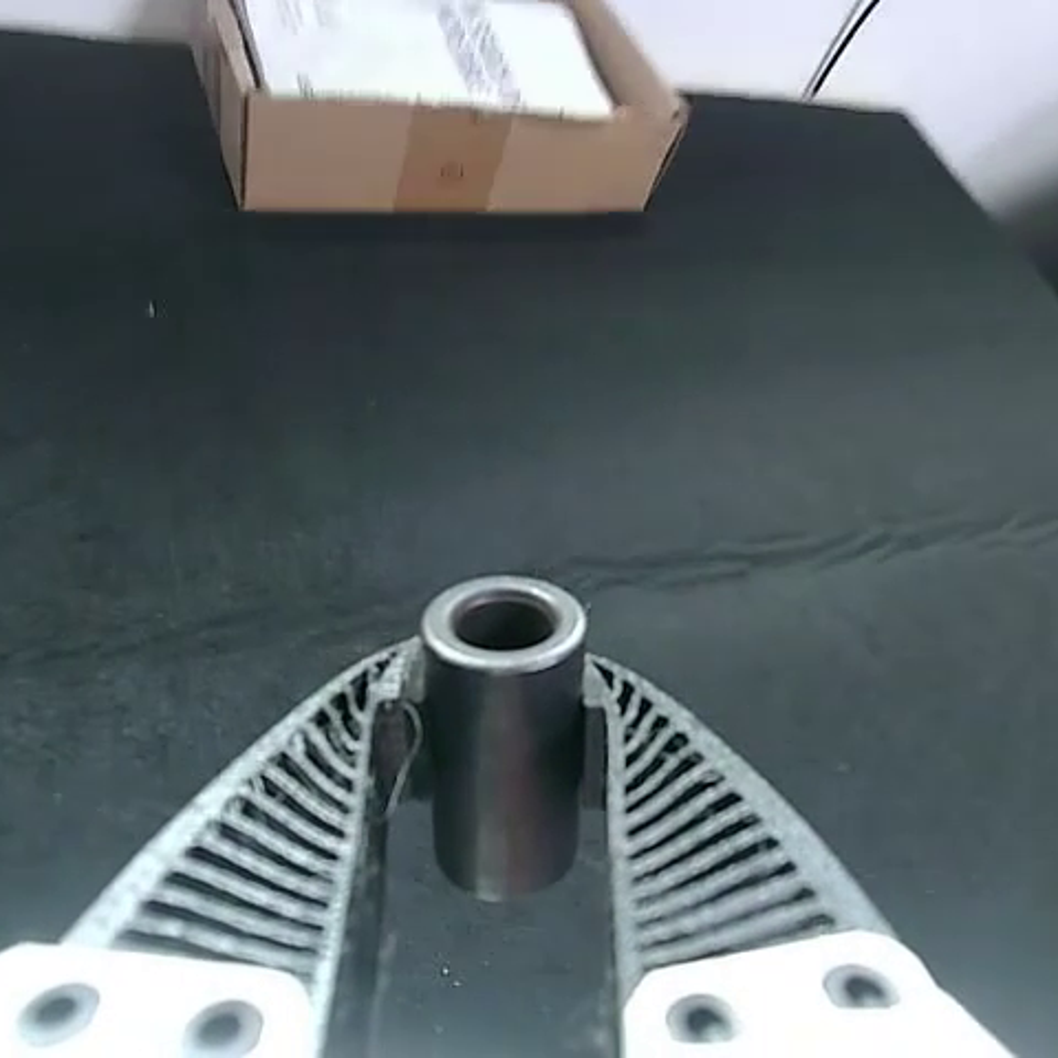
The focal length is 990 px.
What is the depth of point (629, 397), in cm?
39.3
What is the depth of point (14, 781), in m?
0.24
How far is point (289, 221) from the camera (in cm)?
39.8
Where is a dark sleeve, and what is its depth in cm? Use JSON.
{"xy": [499, 761], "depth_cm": 12.2}
